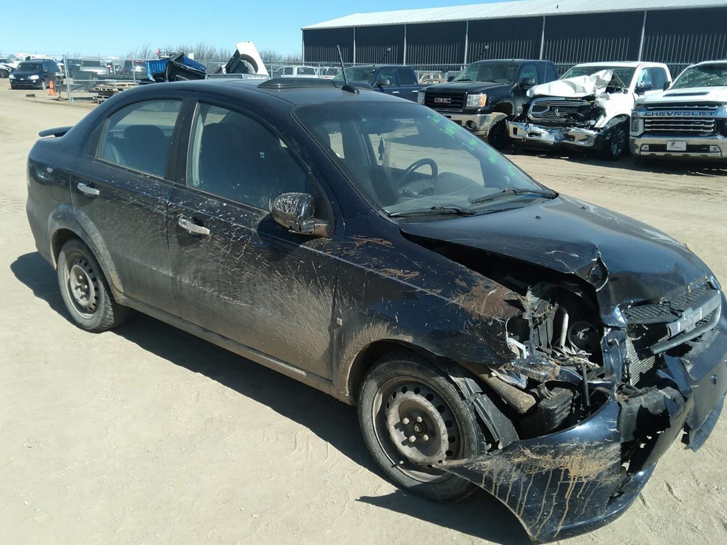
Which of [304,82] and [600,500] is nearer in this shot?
[600,500]

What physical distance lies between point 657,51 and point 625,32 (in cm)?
190

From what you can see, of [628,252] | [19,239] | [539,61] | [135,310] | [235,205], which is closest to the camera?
[628,252]

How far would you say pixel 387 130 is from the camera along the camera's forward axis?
4.19 metres

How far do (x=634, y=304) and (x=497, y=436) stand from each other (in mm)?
896

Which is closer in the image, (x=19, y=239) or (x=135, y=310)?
(x=135, y=310)

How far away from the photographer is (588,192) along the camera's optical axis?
11.3 meters

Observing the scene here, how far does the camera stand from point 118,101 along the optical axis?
4.93m

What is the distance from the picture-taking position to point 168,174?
4323 mm

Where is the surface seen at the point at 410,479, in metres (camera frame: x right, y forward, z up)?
(0.23, 3.33, -1.02)

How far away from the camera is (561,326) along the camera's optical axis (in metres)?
3.17

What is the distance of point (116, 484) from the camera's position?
3.39 metres

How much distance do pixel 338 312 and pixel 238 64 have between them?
55.2 ft

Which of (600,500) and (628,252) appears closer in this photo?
(600,500)

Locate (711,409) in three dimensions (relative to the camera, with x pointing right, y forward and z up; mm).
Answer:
(1696, 3321, -670)

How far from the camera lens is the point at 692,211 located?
9764mm

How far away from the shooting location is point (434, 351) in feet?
9.86

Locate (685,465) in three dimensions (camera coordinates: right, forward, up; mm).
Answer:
(1698, 3586, -1017)

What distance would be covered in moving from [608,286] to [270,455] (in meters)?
1.94

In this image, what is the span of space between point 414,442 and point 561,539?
79cm

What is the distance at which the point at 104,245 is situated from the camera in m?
4.71

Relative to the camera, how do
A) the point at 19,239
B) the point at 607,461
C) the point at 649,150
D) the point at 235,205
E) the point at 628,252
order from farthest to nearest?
the point at 649,150, the point at 19,239, the point at 235,205, the point at 628,252, the point at 607,461

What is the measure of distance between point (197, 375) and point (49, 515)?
1.53 meters
